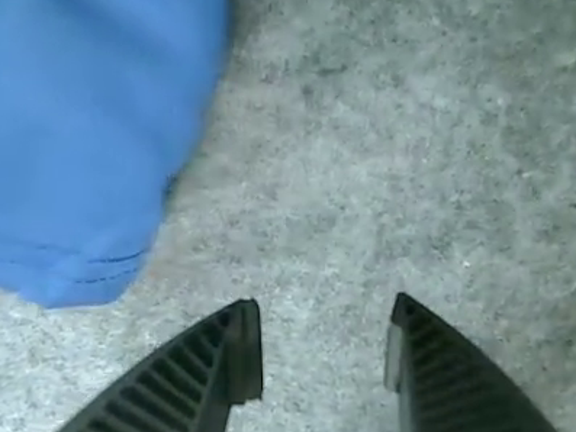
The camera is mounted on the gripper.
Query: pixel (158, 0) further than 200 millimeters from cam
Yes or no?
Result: no
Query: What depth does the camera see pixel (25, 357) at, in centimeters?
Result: 21.2 centimeters
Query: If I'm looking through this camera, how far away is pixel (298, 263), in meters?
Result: 0.195 meters
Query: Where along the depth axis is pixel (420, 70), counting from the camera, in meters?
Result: 0.167 meters
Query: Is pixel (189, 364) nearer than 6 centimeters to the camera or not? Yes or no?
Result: no
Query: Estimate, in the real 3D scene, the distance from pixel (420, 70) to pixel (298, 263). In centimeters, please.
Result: 6.6 centimeters
